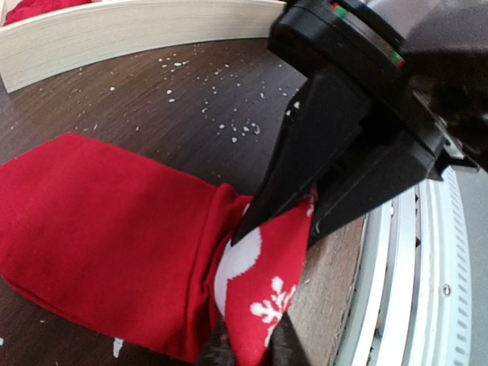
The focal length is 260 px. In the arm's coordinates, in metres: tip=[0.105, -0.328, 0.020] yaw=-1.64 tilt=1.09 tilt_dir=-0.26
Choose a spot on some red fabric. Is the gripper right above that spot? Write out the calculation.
Red fabric: at (114, 238)
Spot straight below the gripper: (253, 321)
Offset right in the image ≈ -0.061 m
Offset up in the image ≈ 0.029 m
Image right, in the arm's axes = (cos(yaw), sin(yaw)) = (cos(-1.64), sin(-1.64)) = (-0.069, -0.998)
Image up, in the arm's axes = (-sin(yaw), cos(yaw)) = (0.998, -0.069)
Move = offset right · image right + offset up · image up = -0.061 · (-0.069, -0.998) + 0.029 · (0.998, -0.069) = (0.033, 0.059) m
Target = tip + move = (0.105, -0.328) + (0.033, 0.059) = (0.138, -0.269) m
Length of the move = √(0.033² + 0.059²) = 0.068 m
Lined up (within 0.02 m)? 0.068 ≥ 0.02, so no
